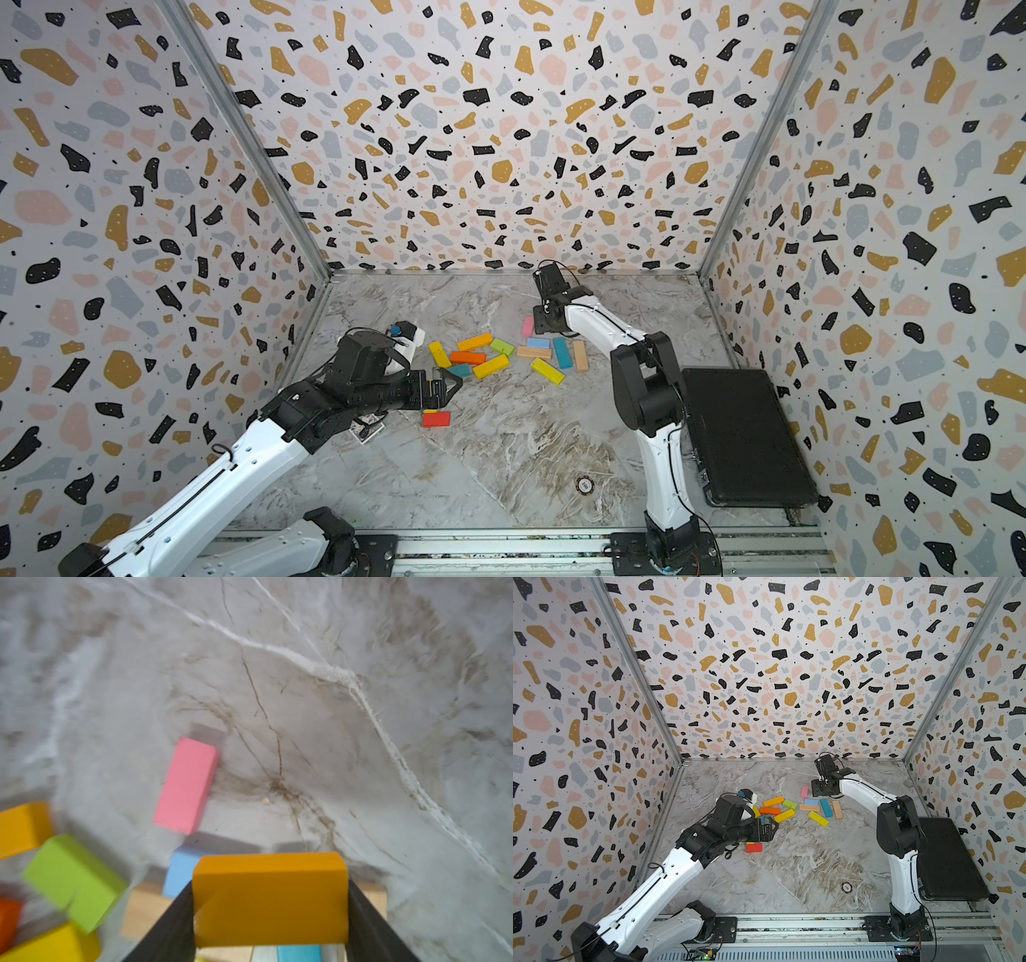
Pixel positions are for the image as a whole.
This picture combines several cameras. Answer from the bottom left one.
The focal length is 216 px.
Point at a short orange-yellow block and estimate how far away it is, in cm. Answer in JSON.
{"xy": [269, 899], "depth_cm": 8.1}
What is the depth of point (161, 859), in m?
0.159
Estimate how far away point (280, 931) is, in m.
0.081
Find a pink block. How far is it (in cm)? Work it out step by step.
Position in the image: (187, 785)
Edge pixels: (165, 779), (208, 793)
Apparent size = √((208 - 165)² + (793 - 779)²) = 45 px
Actual size ≈ 3.0 cm
Depth = focal length × actual size / apparent size = 216 × 3.0 / 45 = 14.4 cm
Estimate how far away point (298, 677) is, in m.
0.172
